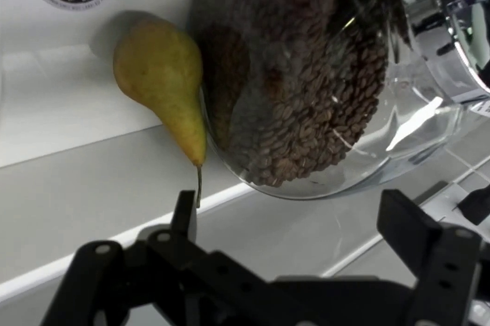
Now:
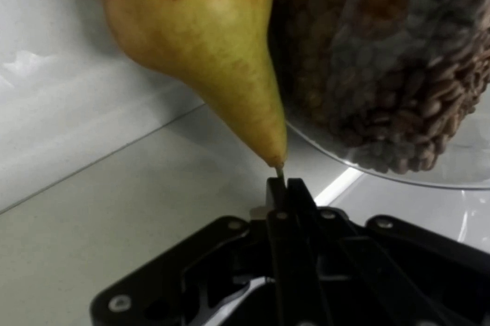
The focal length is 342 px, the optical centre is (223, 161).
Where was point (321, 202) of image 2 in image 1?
[221, 197]
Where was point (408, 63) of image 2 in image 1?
[252, 126]
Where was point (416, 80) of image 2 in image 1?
[255, 135]
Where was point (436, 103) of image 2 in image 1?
[267, 149]
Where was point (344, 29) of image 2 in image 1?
[231, 102]
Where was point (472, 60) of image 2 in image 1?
[283, 132]
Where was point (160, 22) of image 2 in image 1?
[136, 81]
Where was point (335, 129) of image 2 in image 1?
[228, 153]
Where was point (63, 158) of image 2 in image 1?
[73, 136]
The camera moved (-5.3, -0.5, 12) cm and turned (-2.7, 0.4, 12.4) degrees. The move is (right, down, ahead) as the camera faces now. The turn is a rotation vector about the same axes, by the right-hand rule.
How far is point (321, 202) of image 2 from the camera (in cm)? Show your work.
In image 1: (221, 197)
Lens distortion: small
Without the rotation = (221, 197) rotated by (2.7, -0.4, -12.4) degrees = (225, 181)
Shift in x = 225 - 321 = -96 px
Pixels from centre = 225 - 223 = 2 px
Depth = (focal length * move right - pixels from centre * move ahead) / shift = (342 * (-5.3) - 2 * 12) / (-96) = (-1812.6 - 24) / (-96) = -1836.6 / (-96) = 19.1 cm
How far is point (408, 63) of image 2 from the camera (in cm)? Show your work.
In image 1: (252, 126)
Lens distortion: small
Without the rotation = (252, 126) rotated by (2.7, -0.4, -12.4) degrees = (240, 105)
Shift in x = 240 - 408 = -168 px
Pixels from centre = 240 - 223 = 17 px
Depth = (focal length * move right - pixels from centre * move ahead) / shift = (342 * (-5.3) - 17 * 12) / (-168) = (-1812.6 - 204) / (-168) = -2016.6 / (-168) = 12.0 cm
